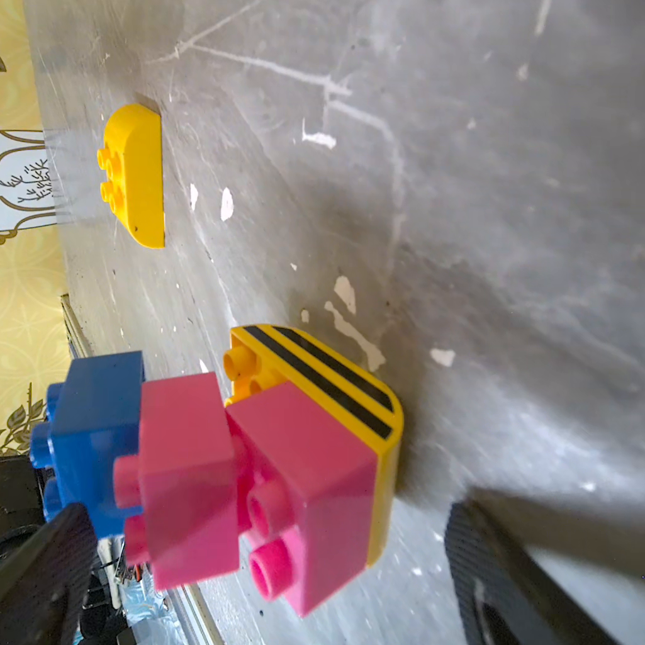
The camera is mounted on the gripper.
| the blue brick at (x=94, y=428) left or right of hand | left |
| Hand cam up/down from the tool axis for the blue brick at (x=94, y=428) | up |
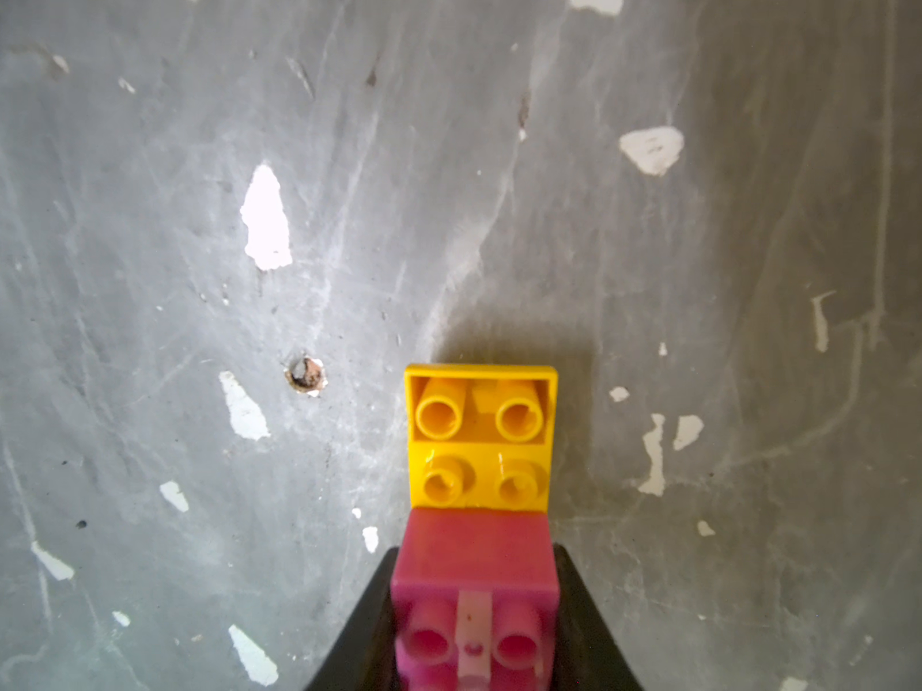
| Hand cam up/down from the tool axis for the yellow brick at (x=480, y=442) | up |
